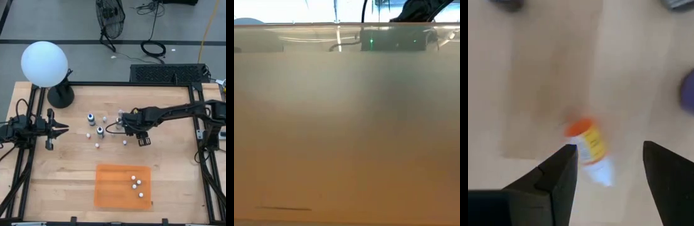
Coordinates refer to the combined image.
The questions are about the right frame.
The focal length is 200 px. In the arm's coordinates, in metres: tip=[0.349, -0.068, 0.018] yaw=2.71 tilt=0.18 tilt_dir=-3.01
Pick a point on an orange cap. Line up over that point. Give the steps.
Orange cap: at (580, 127)
Spot straight below the gripper: (604, 136)
Gap right in the picture ≈ -0.015 m
Gap up in the picture ≈ 0.007 m
Picture right, in the arm's axes = (cos(yaw), sin(yaw)) = (cos(2.71), sin(2.71)) = (-0.908, 0.418)
Picture up, in the arm's axes = (-sin(yaw), cos(yaw)) = (-0.418, -0.908)
Move = gap right · picture right + gap up · picture up = -0.015 · (-0.908, 0.418) + 0.007 · (-0.418, -0.908) = (0.011, -0.013) m
Goal = tip + move = (0.349, -0.068) + (0.011, -0.013) = (0.360, -0.081) m
Distance to move = √(0.011² + (-0.013)²) = 0.017 m
Lined up to begin with (within 0.02 m)? 0.017 < 0.02, so yes
